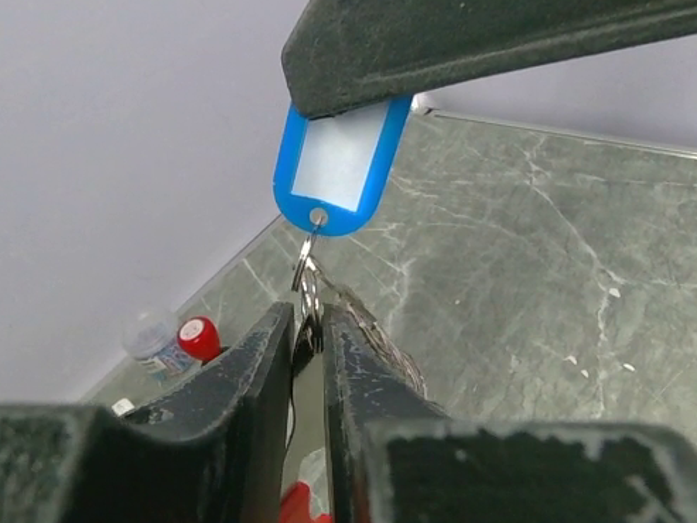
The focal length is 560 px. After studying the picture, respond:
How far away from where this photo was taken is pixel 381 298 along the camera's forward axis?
0.555 meters

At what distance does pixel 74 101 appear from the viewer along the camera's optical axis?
50.7cm

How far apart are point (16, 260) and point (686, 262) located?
0.608 meters

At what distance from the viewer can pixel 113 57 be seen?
519mm

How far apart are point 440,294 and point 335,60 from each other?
1.495 feet

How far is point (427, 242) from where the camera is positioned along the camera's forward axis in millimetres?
594

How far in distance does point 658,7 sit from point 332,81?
0.051 m

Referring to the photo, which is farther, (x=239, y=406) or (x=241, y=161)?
(x=241, y=161)

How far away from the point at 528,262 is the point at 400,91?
1.531 feet

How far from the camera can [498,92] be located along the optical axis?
74.5 cm

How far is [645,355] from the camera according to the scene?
1.408 feet

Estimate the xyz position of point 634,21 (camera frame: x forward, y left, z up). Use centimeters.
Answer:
(8.0, -4.1, 3.5)

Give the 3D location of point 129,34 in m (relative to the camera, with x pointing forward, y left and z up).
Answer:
(0.523, 0.213, 0.220)

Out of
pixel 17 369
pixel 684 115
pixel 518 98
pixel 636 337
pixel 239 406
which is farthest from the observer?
pixel 518 98

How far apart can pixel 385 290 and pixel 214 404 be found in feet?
1.593

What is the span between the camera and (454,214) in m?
0.612

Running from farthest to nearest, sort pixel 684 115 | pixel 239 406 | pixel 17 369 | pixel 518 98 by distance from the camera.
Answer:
pixel 518 98 > pixel 684 115 > pixel 17 369 > pixel 239 406

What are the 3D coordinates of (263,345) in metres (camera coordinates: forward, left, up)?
(0.109, 0.017, -0.017)

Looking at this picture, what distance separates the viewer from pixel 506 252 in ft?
1.800

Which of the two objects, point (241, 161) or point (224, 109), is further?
point (241, 161)

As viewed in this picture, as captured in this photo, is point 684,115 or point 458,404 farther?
point 684,115

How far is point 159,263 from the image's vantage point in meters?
0.630

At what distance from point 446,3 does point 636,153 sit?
58.7cm
